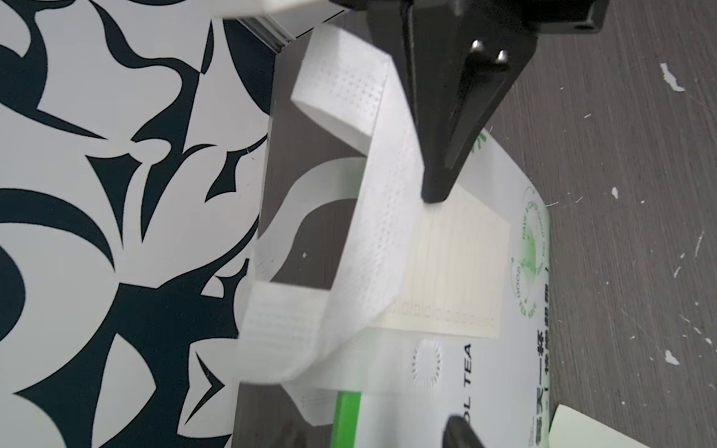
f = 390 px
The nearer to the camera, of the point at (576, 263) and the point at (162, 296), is the point at (576, 263).
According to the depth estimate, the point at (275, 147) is 668 mm from the camera.
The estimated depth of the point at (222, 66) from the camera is 667 mm.
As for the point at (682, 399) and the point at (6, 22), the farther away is the point at (6, 22).
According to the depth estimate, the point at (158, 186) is 543 mm from the camera.
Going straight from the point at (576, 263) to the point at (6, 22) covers 646 mm.
